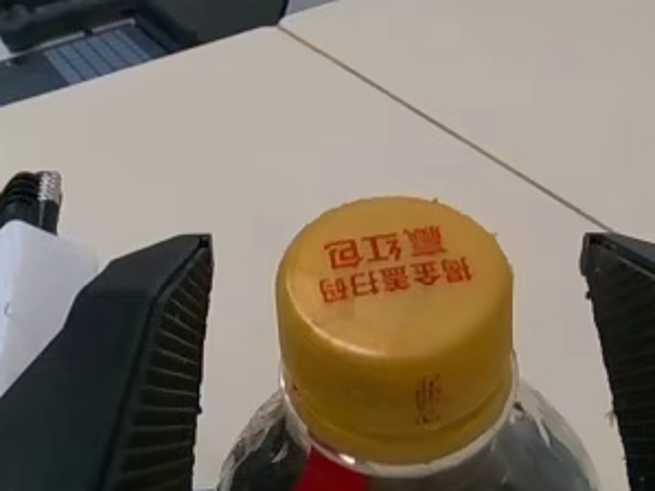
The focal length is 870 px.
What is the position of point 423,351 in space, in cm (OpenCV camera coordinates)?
(0.9, 1.0, 8.1)

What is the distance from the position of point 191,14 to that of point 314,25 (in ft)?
1.15

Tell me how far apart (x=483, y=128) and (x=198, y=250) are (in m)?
0.38

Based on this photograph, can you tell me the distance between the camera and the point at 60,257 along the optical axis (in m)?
0.14

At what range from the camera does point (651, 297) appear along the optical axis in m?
0.09

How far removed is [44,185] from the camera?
16.0cm

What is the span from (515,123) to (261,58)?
0.19 metres

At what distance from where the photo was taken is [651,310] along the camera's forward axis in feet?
0.28

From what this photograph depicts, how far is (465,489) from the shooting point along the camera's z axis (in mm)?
97

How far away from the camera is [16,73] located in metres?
0.90

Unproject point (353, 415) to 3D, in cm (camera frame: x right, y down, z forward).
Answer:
(0.3, 1.6, 8.5)

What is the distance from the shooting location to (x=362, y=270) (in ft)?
0.29

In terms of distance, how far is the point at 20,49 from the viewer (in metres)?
0.94

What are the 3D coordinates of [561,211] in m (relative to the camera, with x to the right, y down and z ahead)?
(0.105, -0.016, 0.387)

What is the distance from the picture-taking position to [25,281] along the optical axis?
12.7 cm

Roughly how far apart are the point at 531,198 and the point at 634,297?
1.049 ft
